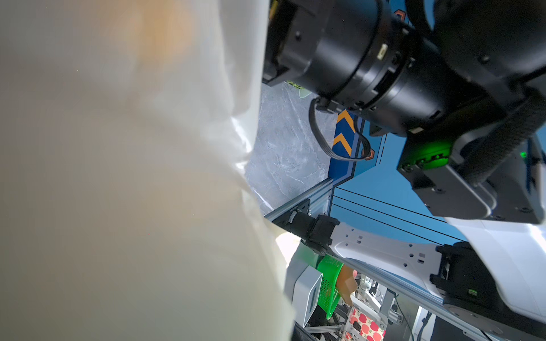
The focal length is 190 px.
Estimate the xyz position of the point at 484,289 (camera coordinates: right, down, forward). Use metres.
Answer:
(0.284, 0.149, 0.250)

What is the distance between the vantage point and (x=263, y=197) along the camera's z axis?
1.368 feet

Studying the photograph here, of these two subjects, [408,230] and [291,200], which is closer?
[291,200]

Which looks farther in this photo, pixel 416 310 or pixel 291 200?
pixel 416 310

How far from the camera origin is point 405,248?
0.336 metres

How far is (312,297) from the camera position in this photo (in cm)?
74.4

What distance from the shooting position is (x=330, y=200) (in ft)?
2.650

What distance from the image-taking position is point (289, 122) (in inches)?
16.75

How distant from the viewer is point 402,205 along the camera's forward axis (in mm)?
660

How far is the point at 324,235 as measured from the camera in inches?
18.07

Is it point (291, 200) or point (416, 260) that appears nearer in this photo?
point (416, 260)

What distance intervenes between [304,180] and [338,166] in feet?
0.873

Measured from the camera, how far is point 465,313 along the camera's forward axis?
25.6cm

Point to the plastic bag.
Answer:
(118, 177)

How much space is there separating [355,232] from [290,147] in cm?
22.9

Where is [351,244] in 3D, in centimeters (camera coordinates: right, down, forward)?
(17.7, 15.3, 40.4)

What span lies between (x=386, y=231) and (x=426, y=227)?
120 mm

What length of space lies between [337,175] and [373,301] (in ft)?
2.437
